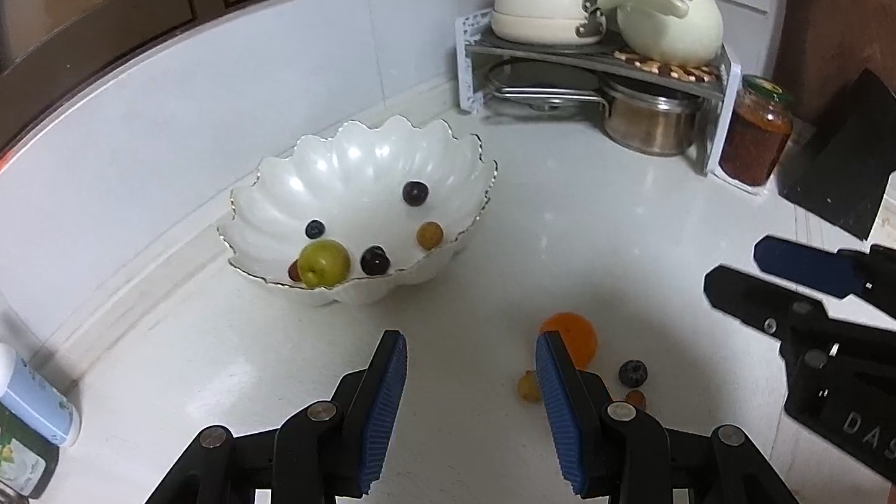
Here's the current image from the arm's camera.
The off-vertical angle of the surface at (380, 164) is 46 degrees.
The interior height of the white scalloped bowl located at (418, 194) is 0.059 m.
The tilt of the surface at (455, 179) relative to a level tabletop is 46 degrees.
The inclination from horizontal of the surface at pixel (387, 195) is 5 degrees.
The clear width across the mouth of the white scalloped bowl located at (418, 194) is 0.262 m.
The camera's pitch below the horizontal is 44 degrees.
